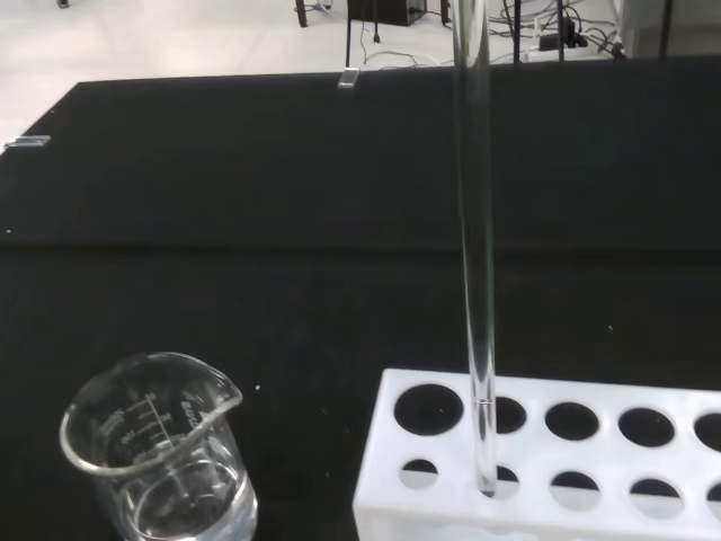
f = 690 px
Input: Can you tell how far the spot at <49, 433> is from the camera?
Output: 43 cm
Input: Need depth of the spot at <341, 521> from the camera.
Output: 36 cm
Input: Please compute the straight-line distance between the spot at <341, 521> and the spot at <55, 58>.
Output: 305 cm
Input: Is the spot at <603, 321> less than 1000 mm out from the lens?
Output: yes
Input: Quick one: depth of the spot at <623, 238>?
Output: 51 cm
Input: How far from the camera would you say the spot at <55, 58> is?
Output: 293 cm
